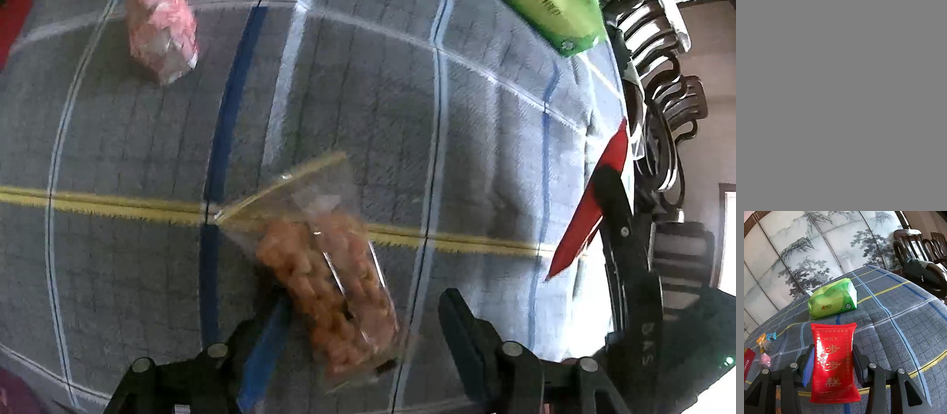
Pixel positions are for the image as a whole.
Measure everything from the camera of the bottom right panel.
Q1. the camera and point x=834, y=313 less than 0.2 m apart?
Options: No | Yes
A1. No

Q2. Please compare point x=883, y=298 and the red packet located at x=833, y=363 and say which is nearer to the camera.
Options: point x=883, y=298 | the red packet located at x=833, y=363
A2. the red packet located at x=833, y=363

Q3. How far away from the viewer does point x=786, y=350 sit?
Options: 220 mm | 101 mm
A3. 220 mm

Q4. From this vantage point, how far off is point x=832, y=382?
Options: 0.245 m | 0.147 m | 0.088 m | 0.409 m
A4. 0.088 m

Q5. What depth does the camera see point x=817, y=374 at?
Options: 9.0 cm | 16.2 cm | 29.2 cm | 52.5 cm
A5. 9.0 cm

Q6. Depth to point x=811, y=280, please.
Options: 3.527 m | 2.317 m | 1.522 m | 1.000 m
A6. 1.000 m

